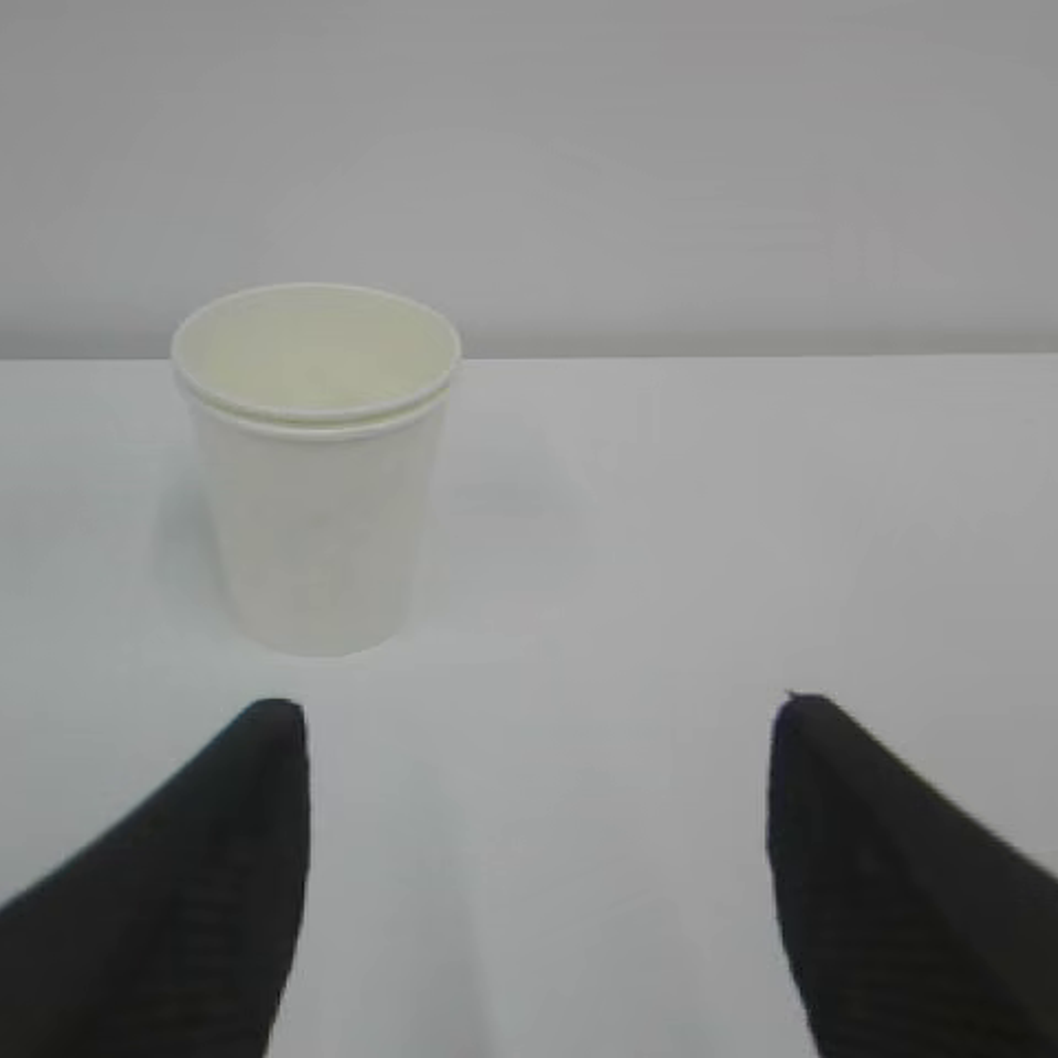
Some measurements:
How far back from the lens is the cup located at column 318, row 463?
Approximately 26.2 centimetres
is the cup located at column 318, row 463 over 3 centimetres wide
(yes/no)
Yes
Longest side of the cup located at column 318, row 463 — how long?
Approximately 10.2 centimetres
